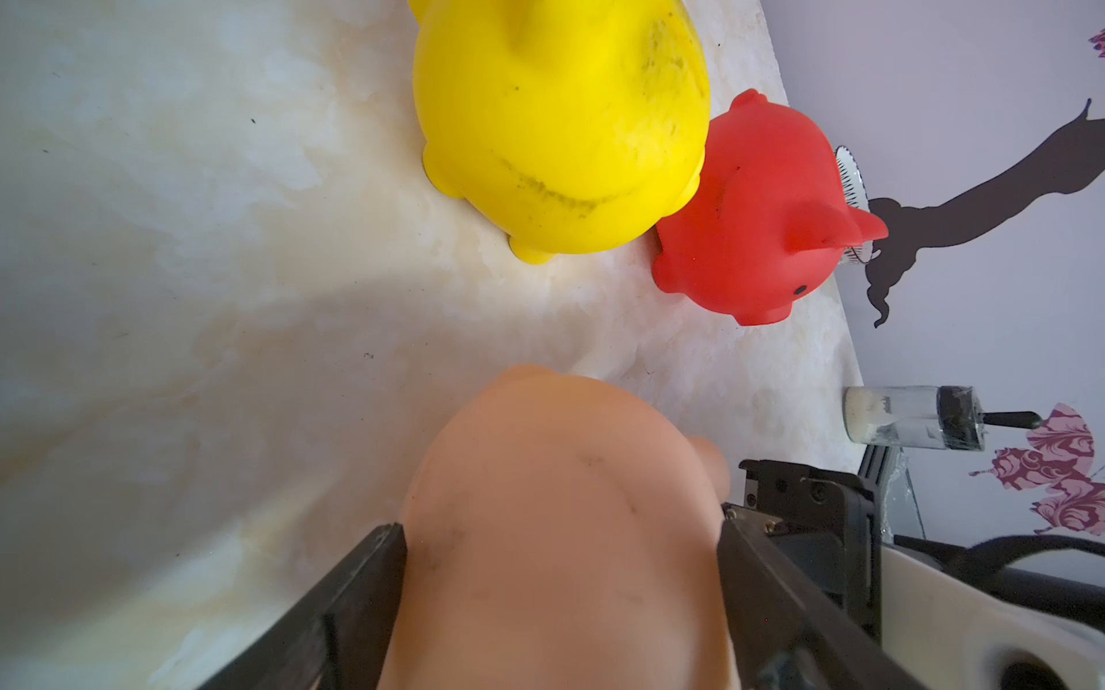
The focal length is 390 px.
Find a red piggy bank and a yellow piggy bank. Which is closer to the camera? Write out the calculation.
Red piggy bank: pixel (757, 240), depth ≈ 20.3 cm
Yellow piggy bank: pixel (561, 92), depth ≈ 10.9 cm
Comparison: 10.9 < 20.3
Answer: yellow piggy bank
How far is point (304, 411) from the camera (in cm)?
13.2
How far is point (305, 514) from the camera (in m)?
0.13
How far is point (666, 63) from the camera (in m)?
0.12
